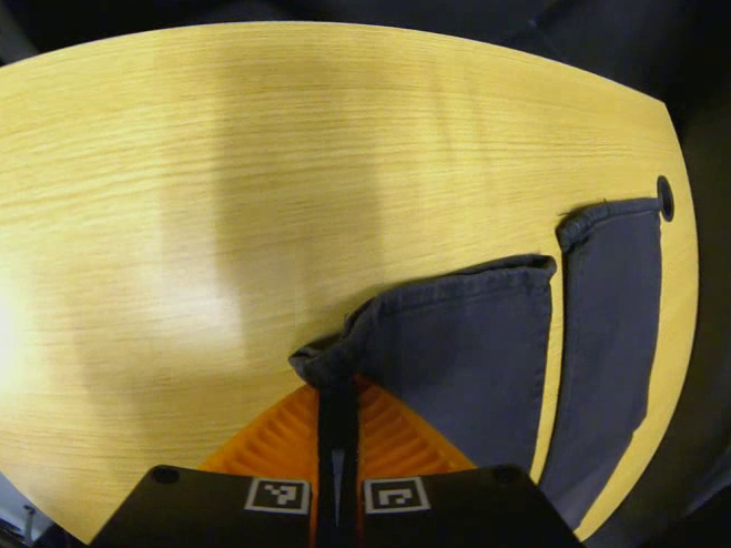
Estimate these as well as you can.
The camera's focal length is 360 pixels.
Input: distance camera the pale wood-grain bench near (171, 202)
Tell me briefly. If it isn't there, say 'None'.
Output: Looks like 129 millimeters.
